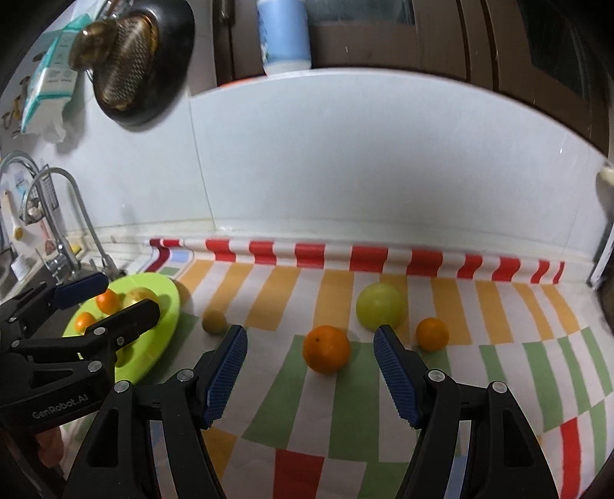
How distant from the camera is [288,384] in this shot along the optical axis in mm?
187

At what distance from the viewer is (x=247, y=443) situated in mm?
141

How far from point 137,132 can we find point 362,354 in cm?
44.1

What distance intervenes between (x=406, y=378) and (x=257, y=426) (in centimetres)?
14.3

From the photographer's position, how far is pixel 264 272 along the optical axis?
1.039ft

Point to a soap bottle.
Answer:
(284, 34)

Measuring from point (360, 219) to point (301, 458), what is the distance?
263 millimetres

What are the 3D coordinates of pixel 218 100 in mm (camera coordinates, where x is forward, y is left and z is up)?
(223, 113, 200)

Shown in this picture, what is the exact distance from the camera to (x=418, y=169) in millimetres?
235

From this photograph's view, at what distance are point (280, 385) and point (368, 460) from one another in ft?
0.327

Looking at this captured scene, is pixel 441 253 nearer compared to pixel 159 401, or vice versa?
pixel 159 401

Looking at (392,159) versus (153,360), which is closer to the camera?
(153,360)

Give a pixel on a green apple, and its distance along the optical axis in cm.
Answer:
(379,310), 21.0 cm

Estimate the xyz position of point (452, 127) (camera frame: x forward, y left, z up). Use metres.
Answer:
(0.194, -0.157, 0.151)

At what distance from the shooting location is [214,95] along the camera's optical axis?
0.219 metres

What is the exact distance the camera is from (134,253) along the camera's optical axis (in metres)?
0.395

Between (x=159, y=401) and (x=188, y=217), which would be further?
(x=188, y=217)

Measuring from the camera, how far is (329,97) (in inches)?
8.16

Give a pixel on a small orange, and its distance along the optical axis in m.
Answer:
(432, 334), 0.189 m

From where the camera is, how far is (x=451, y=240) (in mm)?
270
